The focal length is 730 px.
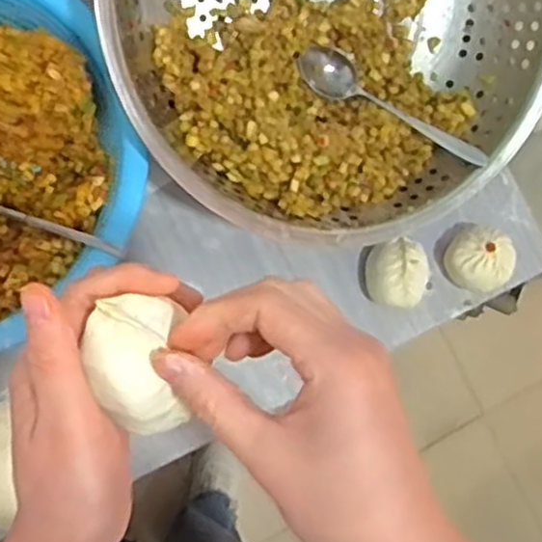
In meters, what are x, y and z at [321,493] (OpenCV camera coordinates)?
(0.019, 0.084, 0.288)

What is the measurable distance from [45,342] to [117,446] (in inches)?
2.28

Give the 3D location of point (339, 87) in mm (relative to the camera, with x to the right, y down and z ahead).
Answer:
(64, -171, 671)

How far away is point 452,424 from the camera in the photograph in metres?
1.557

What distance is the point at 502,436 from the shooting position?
1598mm

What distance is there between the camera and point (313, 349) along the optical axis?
0.943 feet

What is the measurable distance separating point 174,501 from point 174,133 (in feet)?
3.173

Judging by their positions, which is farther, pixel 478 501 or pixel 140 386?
pixel 478 501

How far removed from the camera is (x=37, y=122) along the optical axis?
565 millimetres

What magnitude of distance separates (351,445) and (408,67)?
509 mm

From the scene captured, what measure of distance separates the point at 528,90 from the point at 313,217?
0.224 meters

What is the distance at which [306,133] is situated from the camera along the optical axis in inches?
24.25

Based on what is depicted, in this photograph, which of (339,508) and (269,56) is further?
(269,56)

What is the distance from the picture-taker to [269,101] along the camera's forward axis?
62.6 centimetres

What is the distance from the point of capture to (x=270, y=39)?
63.8 cm

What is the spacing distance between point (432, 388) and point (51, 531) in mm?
1307

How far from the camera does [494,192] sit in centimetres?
79.4

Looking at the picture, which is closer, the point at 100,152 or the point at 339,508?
the point at 339,508

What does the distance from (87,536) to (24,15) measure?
1.436 ft

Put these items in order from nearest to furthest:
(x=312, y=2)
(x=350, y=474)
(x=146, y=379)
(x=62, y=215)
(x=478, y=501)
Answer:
(x=350, y=474)
(x=146, y=379)
(x=62, y=215)
(x=312, y=2)
(x=478, y=501)

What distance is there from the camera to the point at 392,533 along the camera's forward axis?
28.8 cm

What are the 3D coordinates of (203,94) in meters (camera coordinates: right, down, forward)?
(-0.056, -0.148, 0.605)

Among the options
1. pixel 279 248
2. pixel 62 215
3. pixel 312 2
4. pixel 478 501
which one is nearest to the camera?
pixel 62 215
